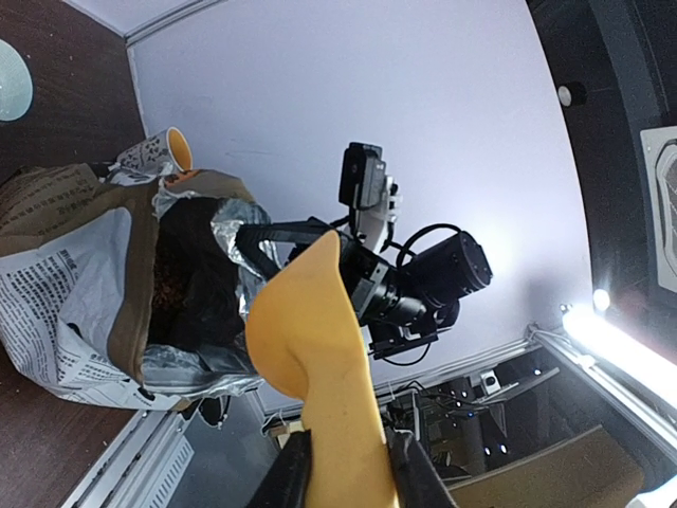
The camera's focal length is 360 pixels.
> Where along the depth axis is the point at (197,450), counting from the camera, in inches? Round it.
Its depth is about 20 in.
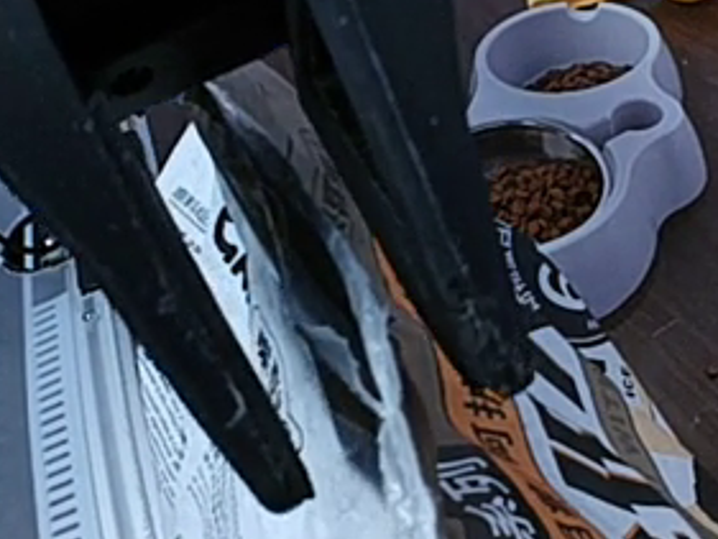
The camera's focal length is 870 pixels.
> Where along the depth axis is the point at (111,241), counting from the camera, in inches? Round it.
Its depth is about 4 in.
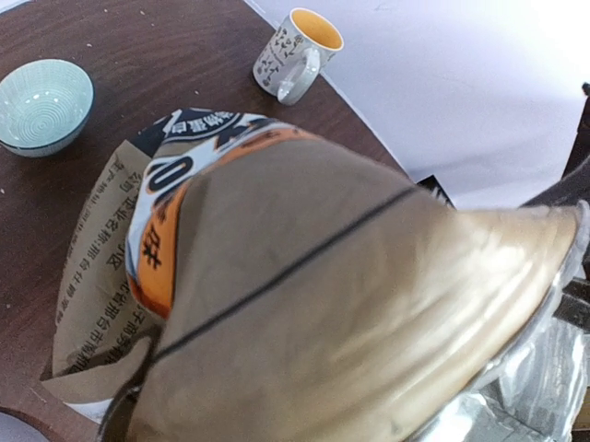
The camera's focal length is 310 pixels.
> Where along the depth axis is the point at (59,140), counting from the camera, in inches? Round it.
Its depth is about 8 in.
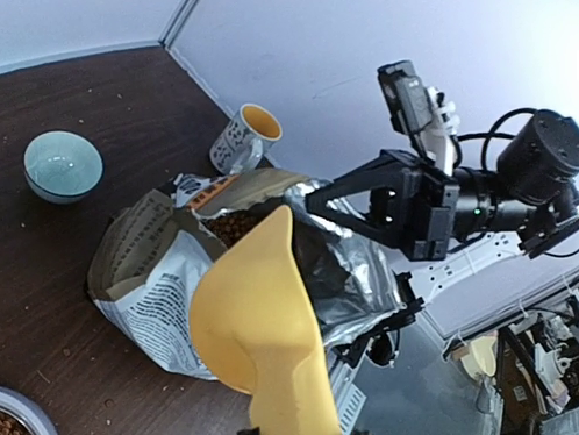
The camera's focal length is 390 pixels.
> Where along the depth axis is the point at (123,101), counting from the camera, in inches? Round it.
Its depth is about 26 in.
